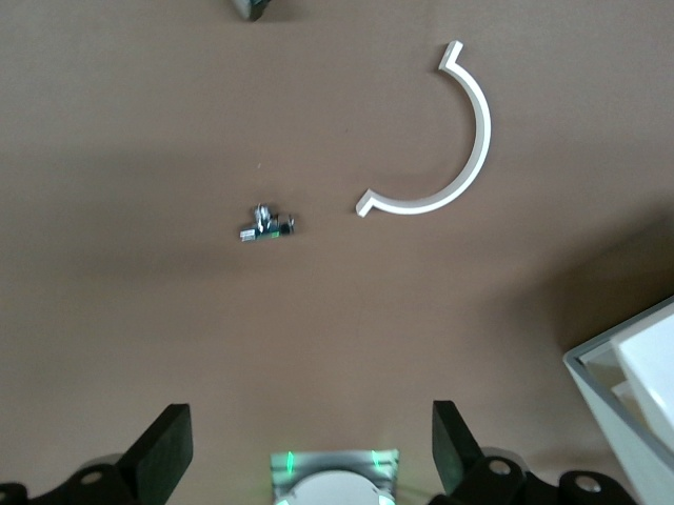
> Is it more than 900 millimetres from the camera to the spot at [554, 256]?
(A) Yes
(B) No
(B)
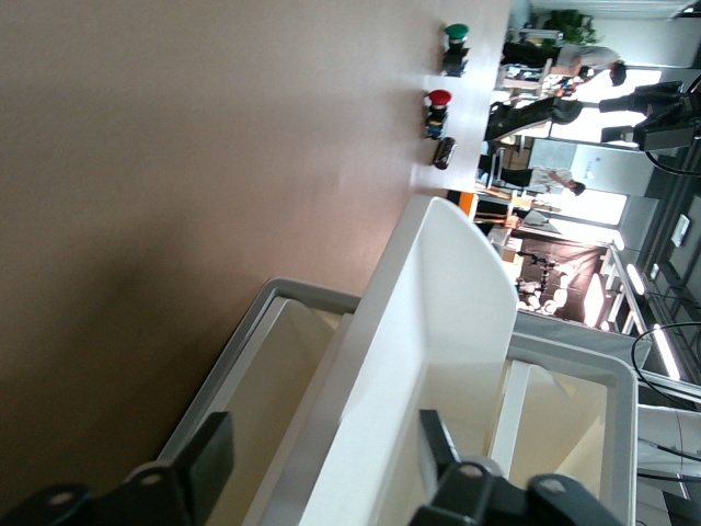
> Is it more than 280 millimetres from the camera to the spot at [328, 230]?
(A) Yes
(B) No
(A)
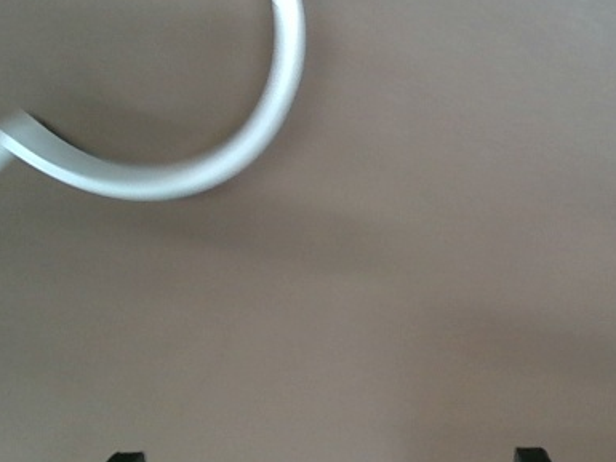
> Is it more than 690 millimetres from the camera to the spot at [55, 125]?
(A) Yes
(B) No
(B)
